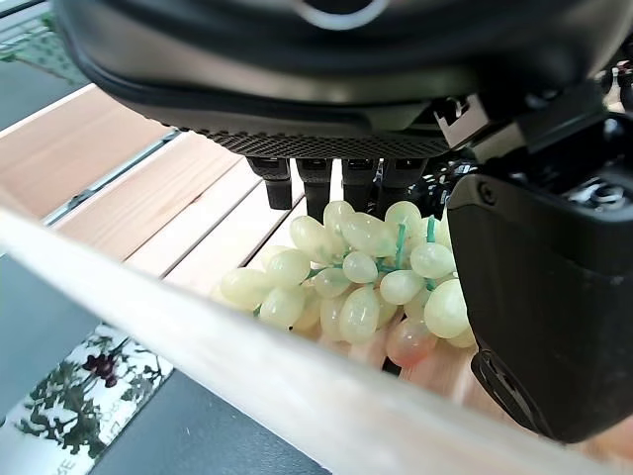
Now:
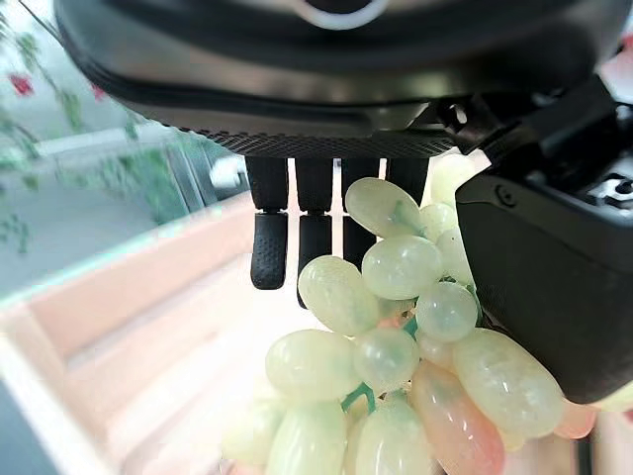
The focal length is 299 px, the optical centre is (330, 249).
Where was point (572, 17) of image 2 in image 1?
on the gripper
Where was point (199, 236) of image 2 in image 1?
hidden
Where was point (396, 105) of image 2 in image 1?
on the gripper
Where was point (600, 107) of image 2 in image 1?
on the gripper
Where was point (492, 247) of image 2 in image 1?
on the gripper
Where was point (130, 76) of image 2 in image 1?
on the gripper
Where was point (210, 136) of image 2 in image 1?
on the gripper
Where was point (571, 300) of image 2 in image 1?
on the gripper
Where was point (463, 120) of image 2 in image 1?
on the gripper
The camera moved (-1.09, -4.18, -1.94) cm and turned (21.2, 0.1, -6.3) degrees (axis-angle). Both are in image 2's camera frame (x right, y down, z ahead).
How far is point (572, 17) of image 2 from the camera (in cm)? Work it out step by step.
Match in image 1: it moves with the camera, so can't triangulate
Depth: about 3.9 cm
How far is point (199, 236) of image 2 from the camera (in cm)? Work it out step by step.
Match in image 1: hidden, so can't triangulate
Depth: about 34.0 cm
